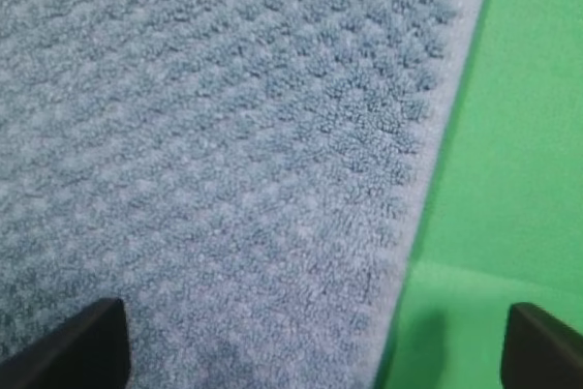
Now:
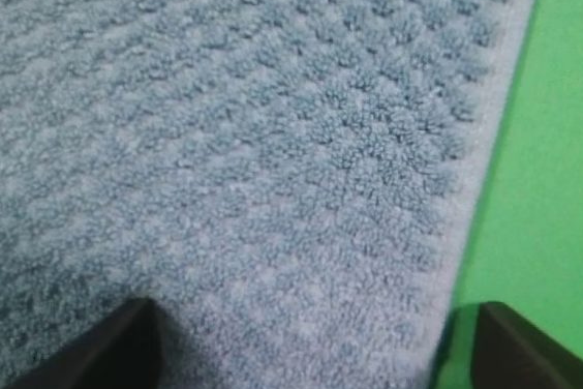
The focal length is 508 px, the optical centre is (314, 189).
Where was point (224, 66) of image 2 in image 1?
[237, 10]
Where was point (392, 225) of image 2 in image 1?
[375, 145]
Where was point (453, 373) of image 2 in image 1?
[424, 269]
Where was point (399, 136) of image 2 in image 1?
[382, 69]
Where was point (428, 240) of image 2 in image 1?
[405, 158]
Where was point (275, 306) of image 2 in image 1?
[278, 212]
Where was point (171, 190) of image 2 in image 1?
[192, 115]
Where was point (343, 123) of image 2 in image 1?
[335, 59]
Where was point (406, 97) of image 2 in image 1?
[388, 37]
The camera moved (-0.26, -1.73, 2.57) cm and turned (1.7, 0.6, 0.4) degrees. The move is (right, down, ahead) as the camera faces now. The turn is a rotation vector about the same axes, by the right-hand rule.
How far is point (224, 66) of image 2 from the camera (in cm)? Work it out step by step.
Same point in image 1: (237, 10)
Lens distortion: small
Without the rotation = (237, 10) rotated by (-1.7, -0.6, -0.4) degrees = (231, 27)
Disparity in y = 27 − 66 = -39 px
Pixels from centre = 27 − 189 = -162 px
Depth = (focal length × move down − pixels from centre × move ahead) ÷ disparity = (508 × (-1.73) − (-162) × 2.57) ÷ (-39) = (-878.84 − (-416.34)) ÷ (-39) = -462.5 ÷ (-39) = 11.9 cm
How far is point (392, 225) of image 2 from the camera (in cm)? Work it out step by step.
Same point in image 1: (375, 145)
Lens distortion: small
Without the rotation = (375, 145) rotated by (-1.7, -0.6, -0.4) degrees = (369, 160)
Disparity in y = 160 − 225 = -65 px
Pixels from centre = 160 − 189 = -29 px
Depth = (focal length × move down − pixels from centre × move ahead) ÷ disparity = (508 × (-1.73) − (-29) × 2.57) ÷ (-65) = (-878.84 − (-74.53)) ÷ (-65) = -804.31 ÷ (-65) = 12.4 cm
